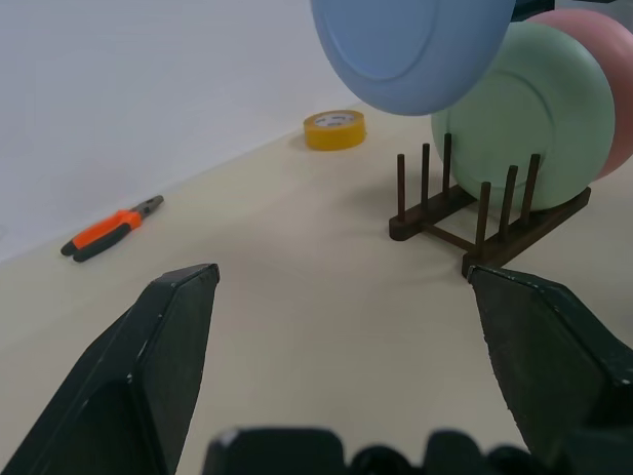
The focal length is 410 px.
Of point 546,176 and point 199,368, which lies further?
point 546,176

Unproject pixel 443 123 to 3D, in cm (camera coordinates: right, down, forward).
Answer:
(13.1, -11.8, 41.8)

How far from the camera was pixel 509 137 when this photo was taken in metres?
0.371

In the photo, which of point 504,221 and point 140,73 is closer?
point 504,221

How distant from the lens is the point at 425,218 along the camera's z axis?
1.420 ft

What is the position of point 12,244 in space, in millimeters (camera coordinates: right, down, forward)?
(-385, 9, 502)

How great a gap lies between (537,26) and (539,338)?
343 mm

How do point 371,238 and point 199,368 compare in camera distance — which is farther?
point 371,238

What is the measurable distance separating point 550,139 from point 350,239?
20.9 centimetres

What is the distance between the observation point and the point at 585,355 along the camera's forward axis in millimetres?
63

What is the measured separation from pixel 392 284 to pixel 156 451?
32.2cm

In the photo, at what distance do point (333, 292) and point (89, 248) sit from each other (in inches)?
12.15

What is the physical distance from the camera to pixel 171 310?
71mm

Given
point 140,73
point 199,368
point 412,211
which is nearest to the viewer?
point 199,368

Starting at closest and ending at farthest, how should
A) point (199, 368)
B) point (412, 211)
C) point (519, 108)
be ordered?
1. point (199, 368)
2. point (519, 108)
3. point (412, 211)

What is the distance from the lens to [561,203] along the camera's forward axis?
391 millimetres

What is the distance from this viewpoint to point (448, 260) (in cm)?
39.1

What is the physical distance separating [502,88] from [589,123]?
75 millimetres

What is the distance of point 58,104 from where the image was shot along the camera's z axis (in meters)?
0.495

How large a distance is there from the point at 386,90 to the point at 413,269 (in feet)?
0.560

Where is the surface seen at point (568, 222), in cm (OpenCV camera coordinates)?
(26.6, -1.6, 42.3)

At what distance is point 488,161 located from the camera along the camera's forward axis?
0.398 metres

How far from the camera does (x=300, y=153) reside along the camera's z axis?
0.676m
